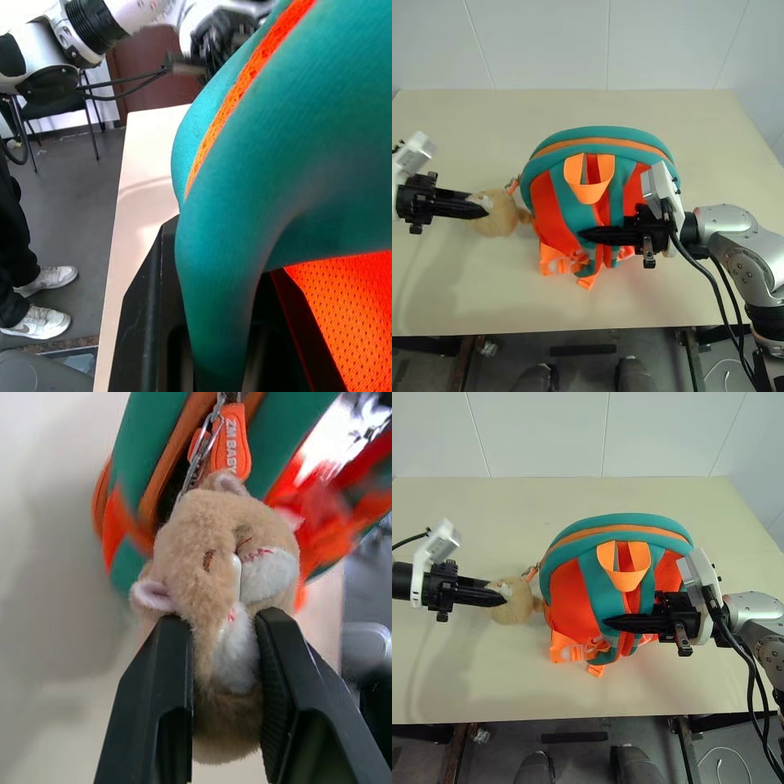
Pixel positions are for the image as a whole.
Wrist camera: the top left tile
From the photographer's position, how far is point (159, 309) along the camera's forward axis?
58 millimetres

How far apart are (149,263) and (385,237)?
0.048 m

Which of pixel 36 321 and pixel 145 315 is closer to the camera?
pixel 145 315

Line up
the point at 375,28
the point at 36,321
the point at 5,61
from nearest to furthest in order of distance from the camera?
the point at 375,28
the point at 5,61
the point at 36,321

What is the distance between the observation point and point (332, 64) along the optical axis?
2.10 inches

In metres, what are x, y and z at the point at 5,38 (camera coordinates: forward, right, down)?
(0.291, -0.181, -0.149)

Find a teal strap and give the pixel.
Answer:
(246,246)

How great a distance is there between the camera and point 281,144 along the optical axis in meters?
0.056

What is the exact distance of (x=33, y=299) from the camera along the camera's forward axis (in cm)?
109.4

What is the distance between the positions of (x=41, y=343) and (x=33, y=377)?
28.86 inches

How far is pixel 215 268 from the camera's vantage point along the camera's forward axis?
0.055m

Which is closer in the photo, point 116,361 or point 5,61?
point 116,361

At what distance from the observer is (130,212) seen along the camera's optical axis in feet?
1.403

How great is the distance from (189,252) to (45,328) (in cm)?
111.9

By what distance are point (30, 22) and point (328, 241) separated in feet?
1.176

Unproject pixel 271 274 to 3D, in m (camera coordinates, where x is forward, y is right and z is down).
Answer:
(0.068, 0.016, 0.016)

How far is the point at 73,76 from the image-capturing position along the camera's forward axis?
33.7 centimetres

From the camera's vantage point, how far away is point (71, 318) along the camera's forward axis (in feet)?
3.379
